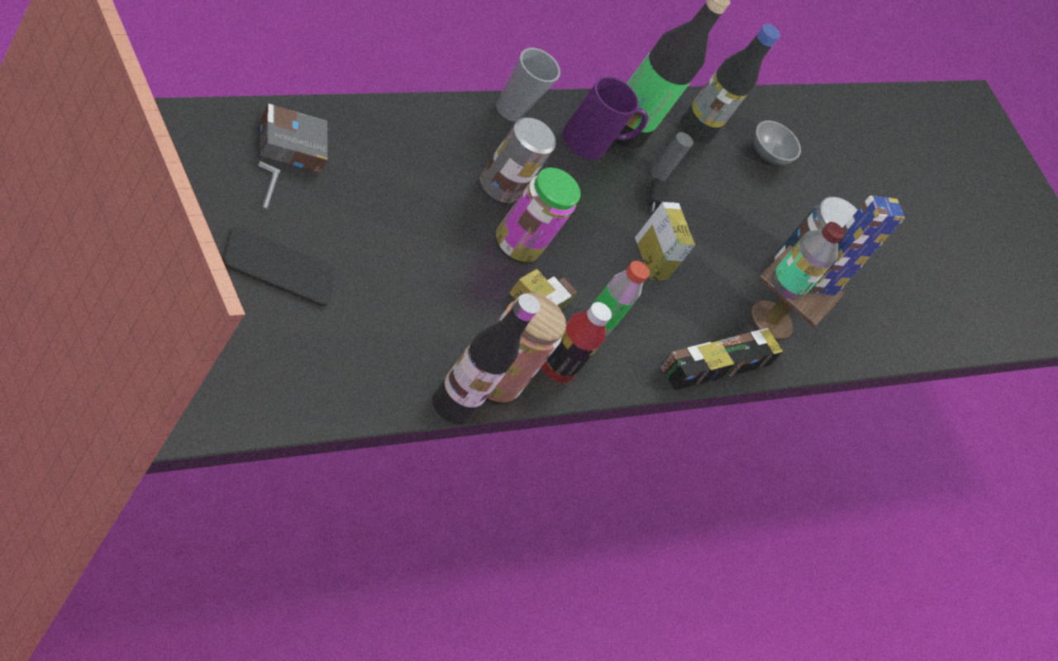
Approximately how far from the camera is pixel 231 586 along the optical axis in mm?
3999

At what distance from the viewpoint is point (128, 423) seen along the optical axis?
3074mm

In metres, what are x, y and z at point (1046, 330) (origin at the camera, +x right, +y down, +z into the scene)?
(0.832, 0.001, 4.072)

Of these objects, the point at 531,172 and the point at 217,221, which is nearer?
the point at 217,221

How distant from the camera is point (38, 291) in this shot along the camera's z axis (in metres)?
3.25

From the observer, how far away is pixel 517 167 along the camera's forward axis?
360.5 centimetres

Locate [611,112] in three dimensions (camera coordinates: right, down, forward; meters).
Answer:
(0.121, -0.321, 3.736)

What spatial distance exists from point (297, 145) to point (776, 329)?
778mm

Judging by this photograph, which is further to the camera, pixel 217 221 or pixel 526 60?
pixel 526 60

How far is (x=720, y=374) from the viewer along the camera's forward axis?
363.8cm

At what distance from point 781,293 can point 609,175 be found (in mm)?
333

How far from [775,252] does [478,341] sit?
765 millimetres

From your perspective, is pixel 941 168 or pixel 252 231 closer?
pixel 252 231

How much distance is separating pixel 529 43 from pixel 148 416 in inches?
89.41

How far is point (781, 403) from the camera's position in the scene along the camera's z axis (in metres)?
4.84

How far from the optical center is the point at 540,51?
12.291 feet

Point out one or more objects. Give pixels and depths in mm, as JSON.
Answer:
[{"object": "box", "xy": [545, 286], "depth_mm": 3551}]

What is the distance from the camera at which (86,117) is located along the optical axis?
10.188 feet
